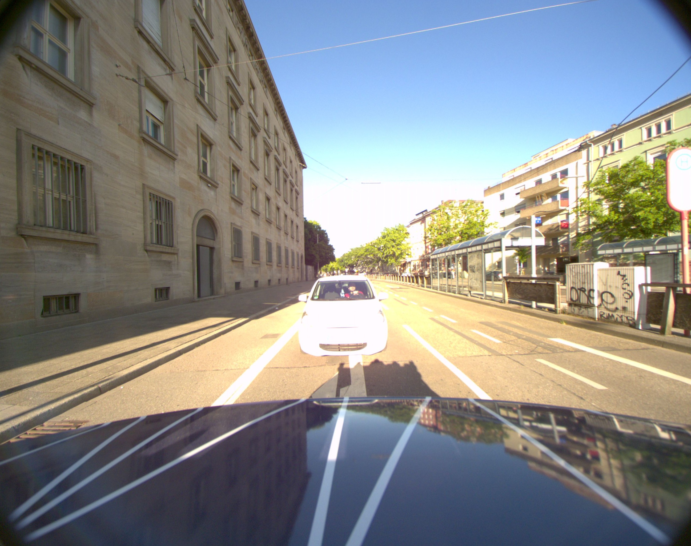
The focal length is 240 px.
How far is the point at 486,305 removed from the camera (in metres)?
9.99

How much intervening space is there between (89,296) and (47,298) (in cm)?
98

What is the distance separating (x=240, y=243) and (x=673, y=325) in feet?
60.4

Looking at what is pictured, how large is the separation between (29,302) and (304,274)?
35259mm

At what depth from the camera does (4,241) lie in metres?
5.27

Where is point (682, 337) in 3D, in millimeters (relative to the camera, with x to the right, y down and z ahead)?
(6249, 1156, 4519)

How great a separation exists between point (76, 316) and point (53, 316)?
0.43 meters

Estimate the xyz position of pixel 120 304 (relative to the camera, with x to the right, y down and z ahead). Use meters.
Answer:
(-7.40, 0.92, 7.93)

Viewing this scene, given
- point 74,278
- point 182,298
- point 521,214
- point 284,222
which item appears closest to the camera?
point 74,278

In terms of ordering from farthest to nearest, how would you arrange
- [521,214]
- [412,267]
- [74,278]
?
[412,267] > [521,214] > [74,278]

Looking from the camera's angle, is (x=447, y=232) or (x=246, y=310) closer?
(x=246, y=310)

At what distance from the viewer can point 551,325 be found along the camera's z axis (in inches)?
262

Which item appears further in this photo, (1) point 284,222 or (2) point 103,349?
(1) point 284,222

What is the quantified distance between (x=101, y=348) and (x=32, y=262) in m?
2.86

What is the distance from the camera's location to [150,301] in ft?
29.9

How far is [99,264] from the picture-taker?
23.9ft

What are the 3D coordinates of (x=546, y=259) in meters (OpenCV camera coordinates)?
(27.72, -2.25, 33.78)

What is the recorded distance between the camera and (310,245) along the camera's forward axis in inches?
2038

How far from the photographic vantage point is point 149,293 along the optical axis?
9084mm

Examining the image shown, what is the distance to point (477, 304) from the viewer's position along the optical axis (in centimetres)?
1053

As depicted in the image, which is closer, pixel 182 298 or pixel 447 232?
pixel 182 298

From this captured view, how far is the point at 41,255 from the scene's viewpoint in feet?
19.4

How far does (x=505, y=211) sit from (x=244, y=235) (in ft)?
132
